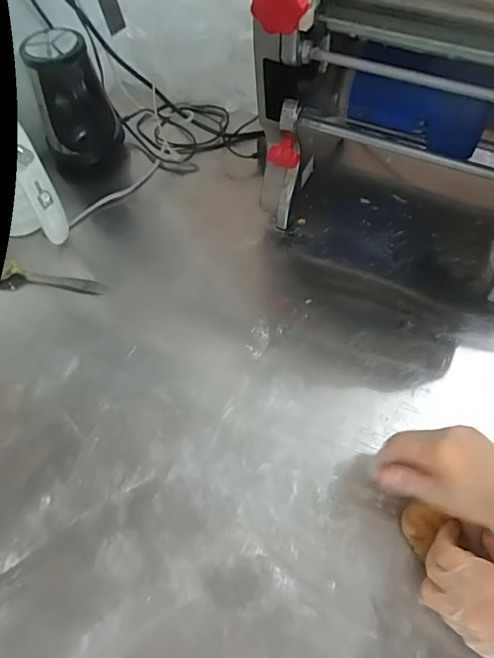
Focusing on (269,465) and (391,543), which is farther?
(269,465)

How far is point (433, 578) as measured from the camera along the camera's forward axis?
1.288ft

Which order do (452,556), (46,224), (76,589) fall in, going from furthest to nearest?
(46,224) → (76,589) → (452,556)

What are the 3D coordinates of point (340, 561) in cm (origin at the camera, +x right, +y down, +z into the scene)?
(8.5, 21.2, 43.9)

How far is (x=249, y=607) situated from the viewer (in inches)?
16.59

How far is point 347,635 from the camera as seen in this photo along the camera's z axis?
408 mm

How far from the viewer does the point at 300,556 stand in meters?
0.442

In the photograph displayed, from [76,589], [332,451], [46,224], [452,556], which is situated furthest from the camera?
[46,224]

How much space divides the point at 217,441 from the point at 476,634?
0.273 m

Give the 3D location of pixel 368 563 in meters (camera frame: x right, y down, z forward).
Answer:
(0.110, 0.212, 0.436)

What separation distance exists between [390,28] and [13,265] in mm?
526

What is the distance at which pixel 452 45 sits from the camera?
1.322 feet

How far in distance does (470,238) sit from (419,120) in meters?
0.170

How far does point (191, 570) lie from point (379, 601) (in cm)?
16.7

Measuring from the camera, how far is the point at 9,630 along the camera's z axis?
412 millimetres

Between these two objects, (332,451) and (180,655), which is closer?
(180,655)

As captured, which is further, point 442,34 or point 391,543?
point 391,543

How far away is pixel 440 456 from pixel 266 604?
20.0 centimetres

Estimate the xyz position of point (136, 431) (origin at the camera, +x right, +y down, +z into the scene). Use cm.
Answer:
(-11.7, 10.9, 51.0)

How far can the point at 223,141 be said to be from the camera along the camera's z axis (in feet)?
2.440

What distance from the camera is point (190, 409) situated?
0.521 metres

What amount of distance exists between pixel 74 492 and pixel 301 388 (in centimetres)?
25.6

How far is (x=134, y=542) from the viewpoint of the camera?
450 mm
